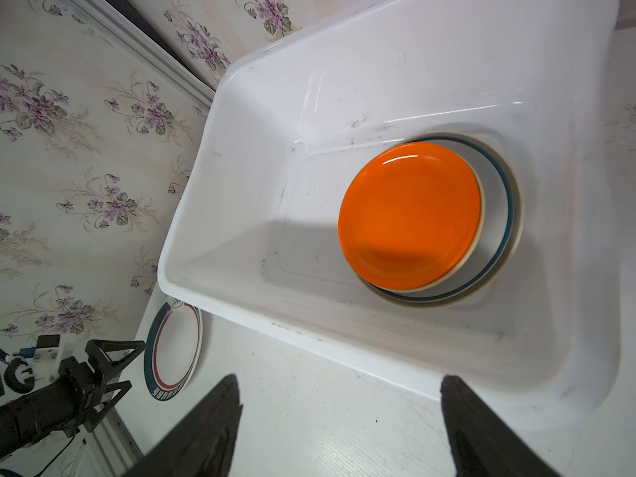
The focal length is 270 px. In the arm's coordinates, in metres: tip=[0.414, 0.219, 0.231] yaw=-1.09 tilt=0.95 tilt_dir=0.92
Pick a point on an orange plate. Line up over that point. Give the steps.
Orange plate: pixel (410, 218)
Where the gripper would land: (404, 372)
Offset right in the picture ≈ -0.012 m (as if seen from straight overhead; perspective puts the point's pixel right of the landing spot)
Offset up in the picture ≈ 0.131 m
Picture right, in the arm's axes = (cos(yaw), sin(yaw)) = (cos(-1.09), sin(-1.09)) = (0.462, -0.887)
Picture up, in the arm's axes = (-sin(yaw), cos(yaw)) = (0.887, 0.462)
Move = offset right × picture right + offset up × picture up = -0.012 × (0.462, -0.887) + 0.131 × (0.887, 0.462) = (0.111, 0.071) m
Goal = tip + move = (0.414, 0.219) + (0.111, 0.071) = (0.525, 0.290) m
Length of the move = √(0.111² + 0.071²) = 0.132 m
Already lined up (within 0.02 m)? 0.132 ≥ 0.02, so no
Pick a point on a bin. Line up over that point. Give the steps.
Bin: pixel (264, 231)
Where the gripper would land: (404, 372)
Offset right in the picture ≈ -0.268 m
Offset up in the picture ≈ 0.183 m
Picture right, in the arm's axes = (cos(yaw), sin(yaw)) = (cos(-1.09), sin(-1.09)) = (0.462, -0.887)
Picture up, in the arm's axes = (-sin(yaw), cos(yaw)) = (0.887, 0.462)
Move = offset right × picture right + offset up × picture up = -0.268 × (0.462, -0.887) + 0.183 × (0.887, 0.462) = (0.039, 0.322) m
Goal = tip + move = (0.414, 0.219) + (0.039, 0.322) = (0.453, 0.541) m
Length of the move = √(0.039² + 0.322²) = 0.324 m
Already lined up (within 0.02 m)? 0.324 ≥ 0.02, so no
